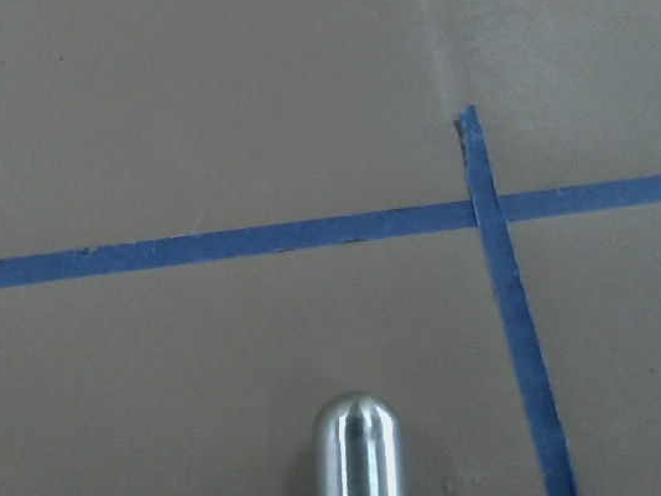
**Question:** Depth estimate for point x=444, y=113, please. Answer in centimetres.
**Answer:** 21.2 cm

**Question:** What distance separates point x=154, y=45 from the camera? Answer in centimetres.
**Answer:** 21.8 cm

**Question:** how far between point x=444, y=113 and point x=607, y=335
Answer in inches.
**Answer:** 3.7 in

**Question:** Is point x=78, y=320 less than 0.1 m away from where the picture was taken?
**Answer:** No

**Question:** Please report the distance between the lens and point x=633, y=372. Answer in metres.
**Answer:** 0.182 m

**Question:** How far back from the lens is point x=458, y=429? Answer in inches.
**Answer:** 6.9 in

